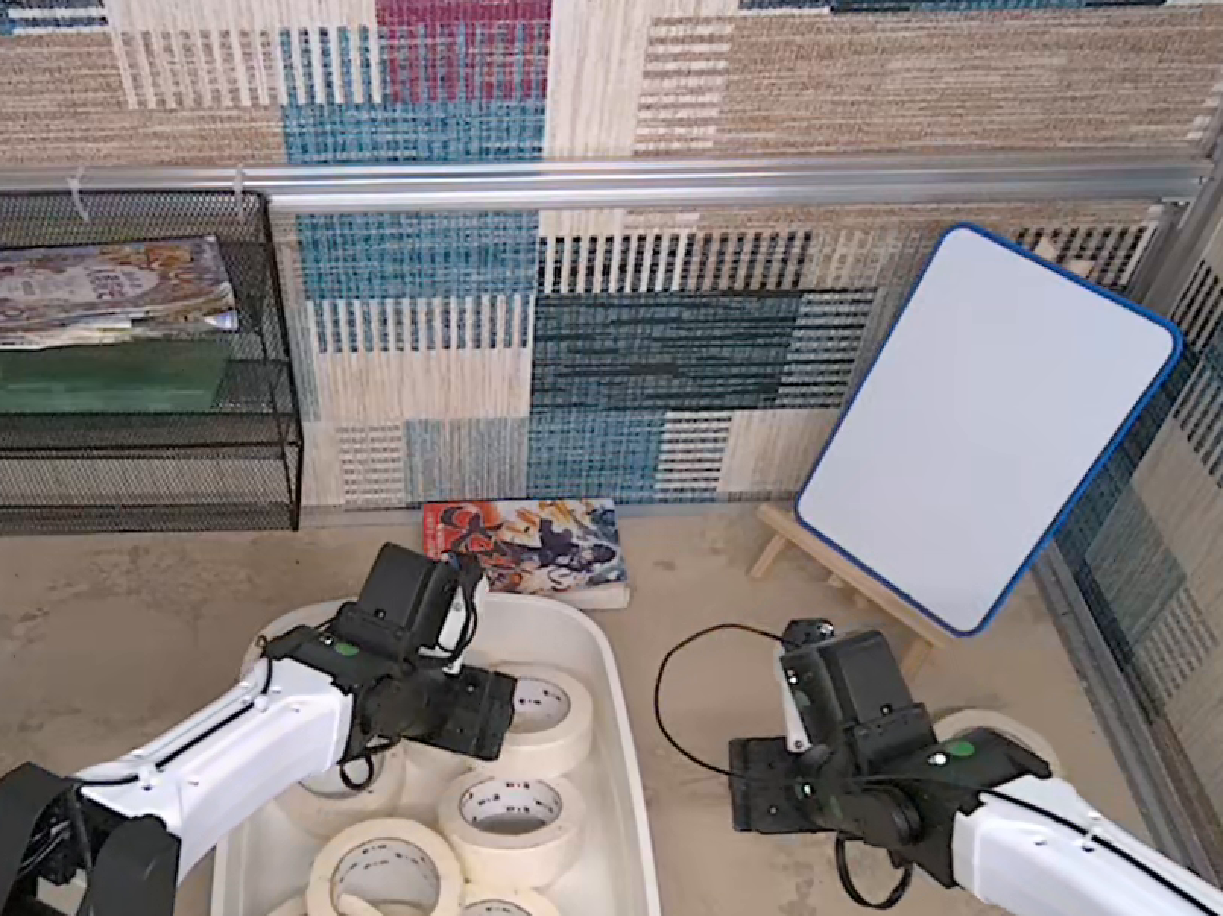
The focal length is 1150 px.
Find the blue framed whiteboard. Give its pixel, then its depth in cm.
(997, 377), 87.7 cm
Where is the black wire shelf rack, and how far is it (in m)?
(111, 350), 0.828 m
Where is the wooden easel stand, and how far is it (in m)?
(784, 530), 1.116 m
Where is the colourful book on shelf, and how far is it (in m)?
(148, 284), 0.878 m
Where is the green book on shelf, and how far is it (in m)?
(151, 372), 1.041 m
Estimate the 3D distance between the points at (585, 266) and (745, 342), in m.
0.18
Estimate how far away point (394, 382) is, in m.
1.16
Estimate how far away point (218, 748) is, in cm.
59.2
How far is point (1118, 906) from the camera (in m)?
0.52
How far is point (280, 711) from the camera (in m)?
0.64
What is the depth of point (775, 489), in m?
1.28
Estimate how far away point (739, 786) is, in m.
0.82
